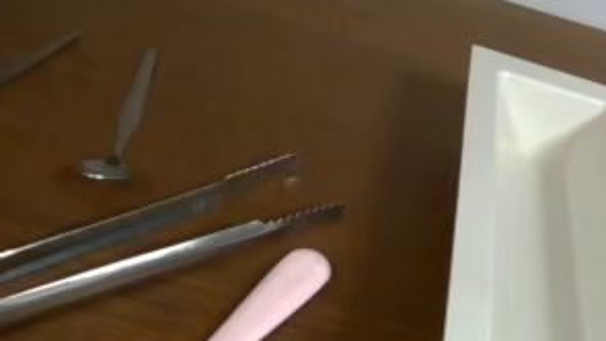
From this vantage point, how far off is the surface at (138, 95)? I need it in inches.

Approx. 15.4 in.

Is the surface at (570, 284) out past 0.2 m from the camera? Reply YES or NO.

YES.

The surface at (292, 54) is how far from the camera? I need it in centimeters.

Approx. 45.2 cm.

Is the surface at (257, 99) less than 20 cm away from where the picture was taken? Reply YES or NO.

NO.

